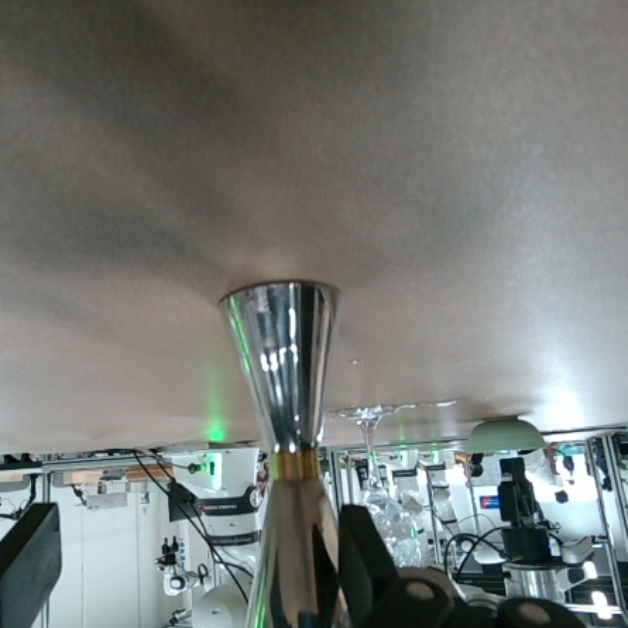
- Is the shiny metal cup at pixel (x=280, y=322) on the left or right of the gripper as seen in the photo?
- right
